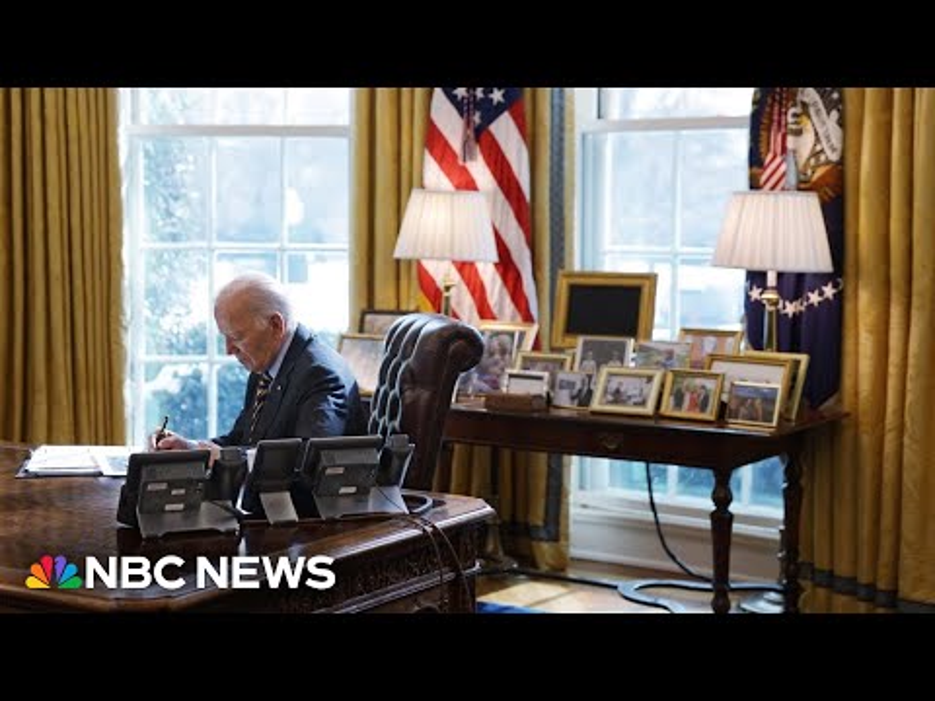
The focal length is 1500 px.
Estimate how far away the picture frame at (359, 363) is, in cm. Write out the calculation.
Opposite edges: (363, 333), (363, 396)
Physical size: about 23.1 cm
Apparent size = 396 - 333 = 63 px
Depth = focal length * physical size / apparent size = 1500 * 23.1 / 63 = 550.0 cm
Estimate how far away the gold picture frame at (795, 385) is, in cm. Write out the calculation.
Opposite edges: (747, 350), (794, 421)
Physical size: about 27.3 cm
Apparent size = sqrt((794 - 747)^2 + (421 - 350)^2) = 85 px
Depth = focal length * physical size / apparent size = 1500 * 27.3 / 85 = 481.8 cm
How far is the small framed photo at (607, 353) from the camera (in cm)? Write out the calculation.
Opposite edges: (574, 355), (632, 355)
Physical size: about 19.9 cm
Apparent size = 632 - 574 = 58 px
Depth = focal length * physical size / apparent size = 1500 * 19.9 / 58 = 514.7 cm
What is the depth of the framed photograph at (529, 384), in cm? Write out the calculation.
Opposite edges: (504, 381), (549, 384)
Physical size: about 15.5 cm
Apparent size = sqrt((549 - 504)^2 + (384 - 381)^2) = 45 px
Depth = focal length * physical size / apparent size = 1500 * 15.5 / 45 = 516.7 cm
